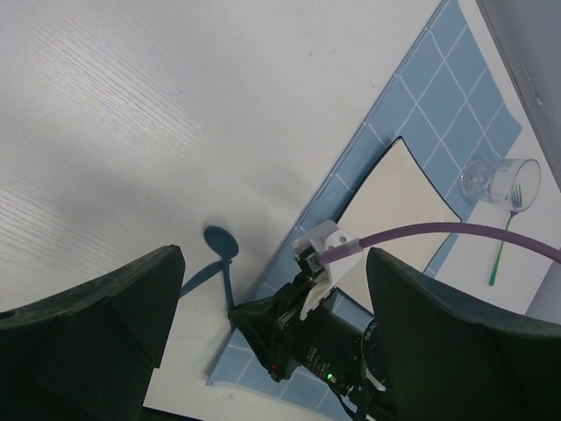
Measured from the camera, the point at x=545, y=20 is fifty-three centimetres away.
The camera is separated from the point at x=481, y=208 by sixty-three centimetres.
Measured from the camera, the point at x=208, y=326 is forty centimetres away.
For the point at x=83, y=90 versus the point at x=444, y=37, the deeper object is the point at x=444, y=37.
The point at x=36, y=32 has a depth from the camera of twenty-six centimetres.
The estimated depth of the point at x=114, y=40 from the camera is twenty-nine centimetres.
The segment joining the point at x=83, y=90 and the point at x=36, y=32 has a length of five centimetres.
